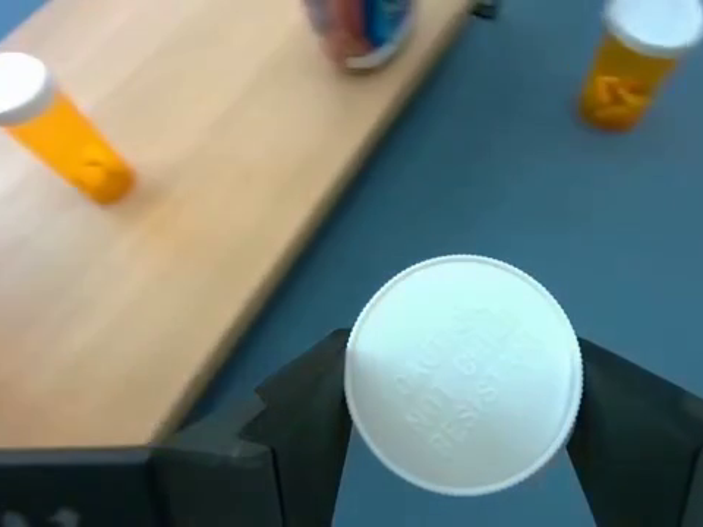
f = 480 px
Which object has the greater depth, the small pale bottle seen at (10, 94) or the small white cap seen at (462, 371)? Return JSON.

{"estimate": "small pale bottle"}

I need the width of the small white cap seen at (462, 371). Measure in centimetres. No need to be exact. Return JSON.

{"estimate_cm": 4}

Please determine how far apart the small white cap seen at (462, 371) and the small pale bottle seen at (10, 94) are. Measure in centimetres. No need to be exact. Return JSON.

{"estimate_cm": 18}

